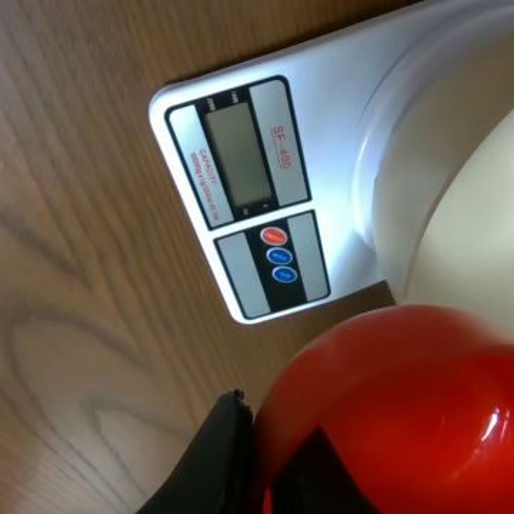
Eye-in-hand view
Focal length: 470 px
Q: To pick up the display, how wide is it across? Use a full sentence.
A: The display is approximately 2.0 cm in width.
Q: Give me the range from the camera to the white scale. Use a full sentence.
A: The estimated depth of the white scale from the camera is 21.3 cm.
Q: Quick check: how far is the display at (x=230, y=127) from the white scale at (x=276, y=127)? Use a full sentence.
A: The vector from the display at (x=230, y=127) to the white scale at (x=276, y=127) has a length of 2.1 cm.
